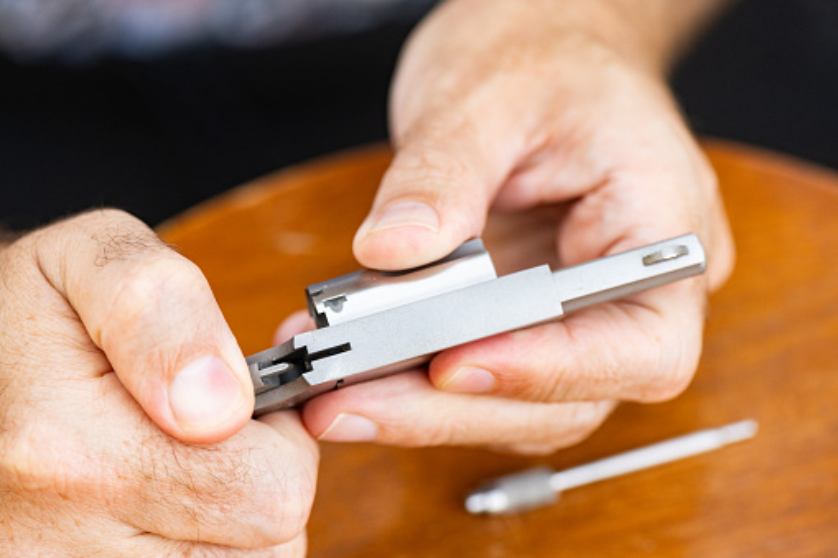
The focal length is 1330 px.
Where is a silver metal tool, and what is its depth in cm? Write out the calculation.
Position in the image: (445, 313)
Edges: (247, 362), (702, 247)
Span in pixels = sqrt((702 - 247)^2 + (362 - 247)^2) = 469 px
Physical span: about 11.5 cm
Depth = focal length * physical span / span in pixels = 1330 * 11.5 / 469 = 32.6 cm
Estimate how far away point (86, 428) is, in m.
0.306
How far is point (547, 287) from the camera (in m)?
0.329
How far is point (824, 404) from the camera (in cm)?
41.5
